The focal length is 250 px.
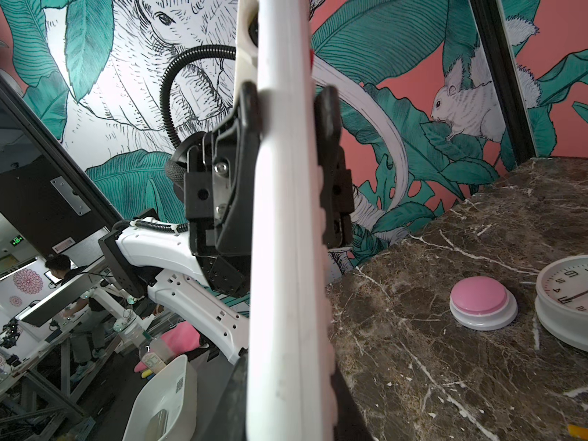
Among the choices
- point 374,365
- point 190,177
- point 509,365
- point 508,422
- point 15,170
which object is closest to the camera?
point 190,177

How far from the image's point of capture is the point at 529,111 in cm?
64.9

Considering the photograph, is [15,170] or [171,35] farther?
[15,170]

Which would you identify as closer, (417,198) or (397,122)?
(397,122)

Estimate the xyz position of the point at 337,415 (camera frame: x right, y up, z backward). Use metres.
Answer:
(0.011, -0.046, -0.061)

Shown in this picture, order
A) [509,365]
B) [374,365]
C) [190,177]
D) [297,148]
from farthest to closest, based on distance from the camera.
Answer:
[374,365], [509,365], [190,177], [297,148]

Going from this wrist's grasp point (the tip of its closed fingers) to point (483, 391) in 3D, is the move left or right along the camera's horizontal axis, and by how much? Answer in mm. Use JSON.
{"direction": "right", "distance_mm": 251}

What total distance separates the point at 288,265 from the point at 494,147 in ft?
2.852

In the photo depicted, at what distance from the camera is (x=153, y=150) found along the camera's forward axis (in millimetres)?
614

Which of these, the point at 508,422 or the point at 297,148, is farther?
the point at 508,422

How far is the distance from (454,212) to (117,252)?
29.18 inches

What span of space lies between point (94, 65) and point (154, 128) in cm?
16.6

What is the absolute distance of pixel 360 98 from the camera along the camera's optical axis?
633 millimetres

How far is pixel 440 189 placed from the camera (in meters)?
0.721

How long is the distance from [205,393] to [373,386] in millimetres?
429

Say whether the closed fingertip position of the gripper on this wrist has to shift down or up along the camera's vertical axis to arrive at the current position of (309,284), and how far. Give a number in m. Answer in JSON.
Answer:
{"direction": "up", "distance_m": 0.039}

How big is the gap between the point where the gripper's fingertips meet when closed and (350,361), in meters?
0.434

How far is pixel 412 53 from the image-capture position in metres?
0.618

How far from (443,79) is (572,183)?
1.113 ft

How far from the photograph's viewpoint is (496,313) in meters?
0.371

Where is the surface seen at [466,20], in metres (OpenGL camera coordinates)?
(0.402, 0.437, -0.611)

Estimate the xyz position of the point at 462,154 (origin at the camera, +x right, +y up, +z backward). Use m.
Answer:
(0.458, 0.168, -0.701)

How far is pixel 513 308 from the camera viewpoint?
0.376 meters

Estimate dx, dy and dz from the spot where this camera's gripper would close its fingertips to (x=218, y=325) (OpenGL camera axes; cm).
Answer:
(-12.0, -11.0, -30.8)

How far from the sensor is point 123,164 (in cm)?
61.7

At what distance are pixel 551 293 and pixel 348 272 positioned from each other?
405 millimetres

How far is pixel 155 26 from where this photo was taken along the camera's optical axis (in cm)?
53.8
